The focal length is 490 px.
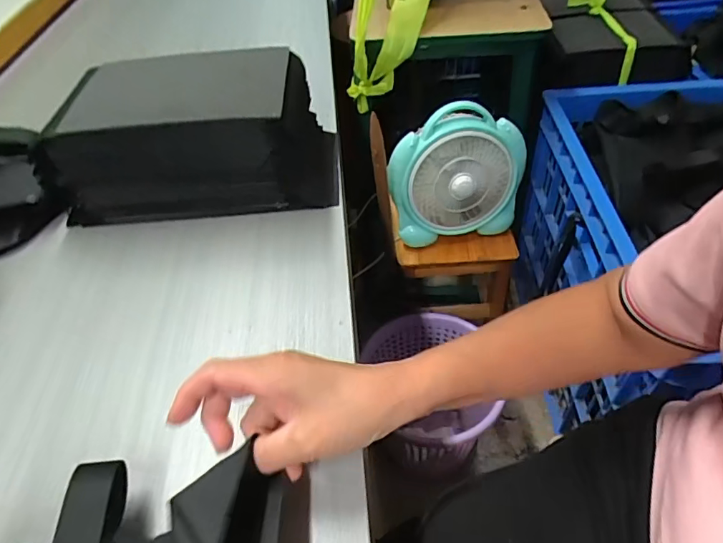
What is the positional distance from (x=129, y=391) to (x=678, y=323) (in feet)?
1.383

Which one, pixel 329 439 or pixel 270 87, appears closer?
pixel 329 439

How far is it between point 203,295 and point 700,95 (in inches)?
35.47

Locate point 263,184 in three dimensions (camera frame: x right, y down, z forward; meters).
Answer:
(-0.104, -0.092, 0.515)

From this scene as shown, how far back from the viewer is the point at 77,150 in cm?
47.3

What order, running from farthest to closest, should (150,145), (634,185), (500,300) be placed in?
(500,300), (634,185), (150,145)

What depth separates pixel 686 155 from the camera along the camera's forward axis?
78.5cm

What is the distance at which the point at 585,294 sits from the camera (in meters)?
0.382

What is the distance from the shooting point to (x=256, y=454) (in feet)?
0.984

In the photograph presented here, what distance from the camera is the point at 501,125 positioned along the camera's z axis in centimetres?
78.8

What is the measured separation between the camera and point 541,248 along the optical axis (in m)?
1.043

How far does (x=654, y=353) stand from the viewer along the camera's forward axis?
353mm

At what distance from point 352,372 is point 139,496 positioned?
18.5 centimetres

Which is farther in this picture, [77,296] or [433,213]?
[433,213]

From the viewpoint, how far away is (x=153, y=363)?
1.419 feet

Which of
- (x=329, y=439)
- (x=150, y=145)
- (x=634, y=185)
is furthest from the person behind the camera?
(x=634, y=185)

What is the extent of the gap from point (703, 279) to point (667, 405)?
7.92 inches

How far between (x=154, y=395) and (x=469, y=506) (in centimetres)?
30.3

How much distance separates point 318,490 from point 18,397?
0.908 ft

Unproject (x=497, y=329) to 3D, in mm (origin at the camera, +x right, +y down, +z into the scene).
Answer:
(98, 42, 353)

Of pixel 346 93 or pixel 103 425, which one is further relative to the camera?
pixel 346 93

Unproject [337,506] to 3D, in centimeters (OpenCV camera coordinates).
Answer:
(-1.6, 16.0, 33.2)

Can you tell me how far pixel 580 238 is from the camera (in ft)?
2.626
